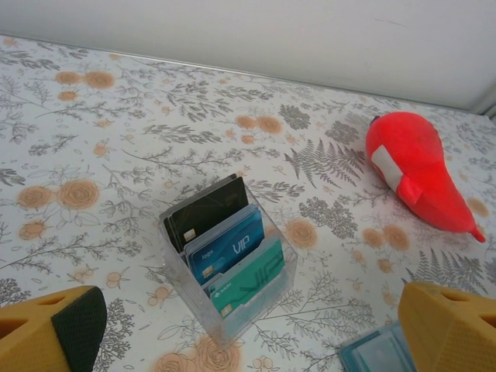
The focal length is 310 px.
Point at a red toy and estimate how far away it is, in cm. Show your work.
Pixel: (404, 145)
Edge pixels: (389, 114), (440, 228)
Apparent span = √((440 - 389)² + (228 - 114)²) = 125 px
Actual span ≈ 18.2 cm
Distance from the camera = focal length × actual span / apparent span = 310 × 18.2 / 125 = 45.1 cm
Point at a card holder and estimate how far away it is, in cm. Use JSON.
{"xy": [225, 331], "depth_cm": 26.4}
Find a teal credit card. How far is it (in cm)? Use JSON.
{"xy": [238, 286], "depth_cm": 27.7}
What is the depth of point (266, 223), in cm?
31.6
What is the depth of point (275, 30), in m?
0.56
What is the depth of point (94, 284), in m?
0.28
